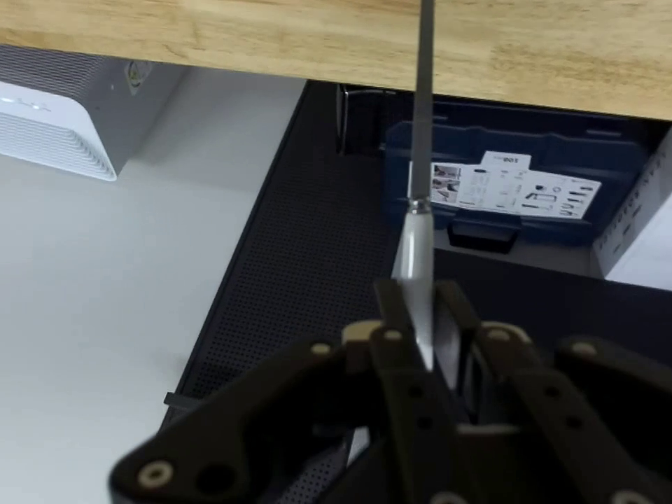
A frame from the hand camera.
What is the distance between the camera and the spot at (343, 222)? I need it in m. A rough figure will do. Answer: 1.02 metres
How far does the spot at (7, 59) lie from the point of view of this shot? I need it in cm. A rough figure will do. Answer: 93 centimetres
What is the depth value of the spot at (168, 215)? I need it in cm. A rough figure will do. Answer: 106 centimetres
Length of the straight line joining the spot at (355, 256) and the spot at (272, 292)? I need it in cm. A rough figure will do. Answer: 17 centimetres
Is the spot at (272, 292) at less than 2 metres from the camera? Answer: yes
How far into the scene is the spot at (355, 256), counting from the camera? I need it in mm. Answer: 978 millimetres
